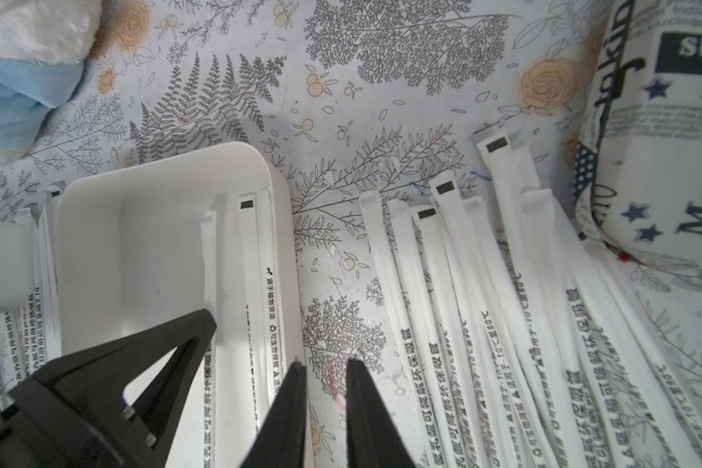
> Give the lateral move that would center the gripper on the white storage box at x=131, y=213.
Left: 17.1 centimetres
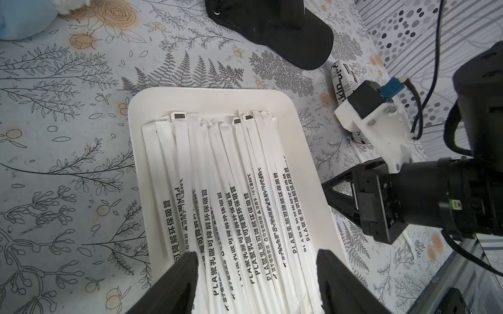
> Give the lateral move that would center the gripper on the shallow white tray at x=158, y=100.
Left: 9.4 centimetres
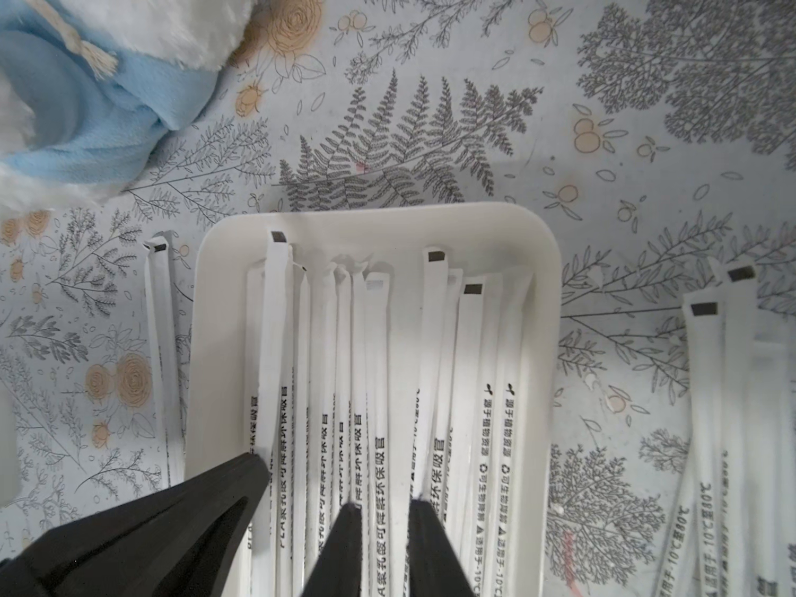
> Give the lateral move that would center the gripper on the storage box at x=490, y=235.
Right: 4.9 centimetres
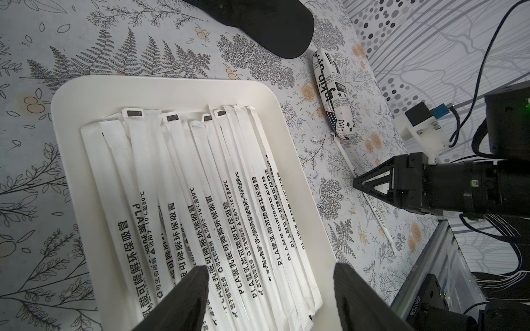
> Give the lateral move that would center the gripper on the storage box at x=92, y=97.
Left: 13.0 centimetres
